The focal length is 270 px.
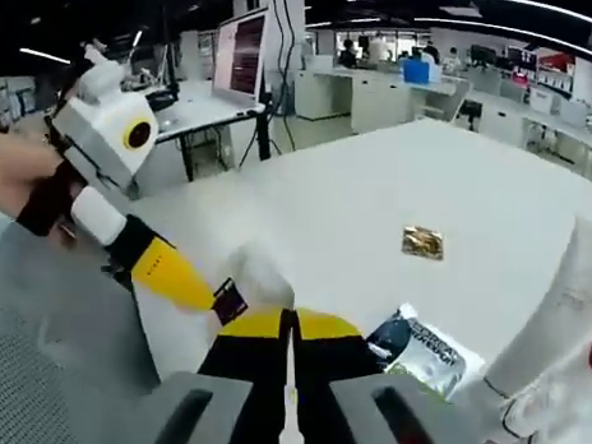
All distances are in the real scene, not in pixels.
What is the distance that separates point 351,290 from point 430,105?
8.824ft

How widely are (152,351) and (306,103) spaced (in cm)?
376.5

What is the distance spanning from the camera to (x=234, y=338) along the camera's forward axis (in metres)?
0.085

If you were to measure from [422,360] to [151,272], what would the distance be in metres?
0.246

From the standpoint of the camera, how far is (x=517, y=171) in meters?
0.567

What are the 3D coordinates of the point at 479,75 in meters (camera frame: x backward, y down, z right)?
(-2.778, -2.003, 2.679)

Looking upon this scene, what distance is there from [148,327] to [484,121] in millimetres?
2469

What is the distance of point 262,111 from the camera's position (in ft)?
1.949

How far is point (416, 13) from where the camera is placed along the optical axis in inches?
147.56

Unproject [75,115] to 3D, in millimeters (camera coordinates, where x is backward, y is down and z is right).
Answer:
(-129, -68, -154)

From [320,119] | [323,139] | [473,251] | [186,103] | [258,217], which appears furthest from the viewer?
[320,119]

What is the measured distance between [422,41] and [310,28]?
7.749 ft

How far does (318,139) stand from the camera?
293.4cm

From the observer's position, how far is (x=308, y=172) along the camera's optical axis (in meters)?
0.586

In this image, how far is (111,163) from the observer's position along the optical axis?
16.3 centimetres

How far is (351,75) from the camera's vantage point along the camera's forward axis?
107.08 inches

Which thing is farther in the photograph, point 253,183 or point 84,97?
point 253,183

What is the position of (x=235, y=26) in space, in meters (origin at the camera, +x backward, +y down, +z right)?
(-0.584, -0.536, -0.169)

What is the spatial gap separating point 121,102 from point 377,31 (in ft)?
18.988

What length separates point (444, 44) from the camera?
385.8 centimetres

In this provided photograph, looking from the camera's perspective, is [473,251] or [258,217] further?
[258,217]

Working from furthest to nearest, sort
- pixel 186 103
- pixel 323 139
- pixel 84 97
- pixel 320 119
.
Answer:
1. pixel 320 119
2. pixel 323 139
3. pixel 186 103
4. pixel 84 97

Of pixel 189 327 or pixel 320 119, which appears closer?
pixel 189 327
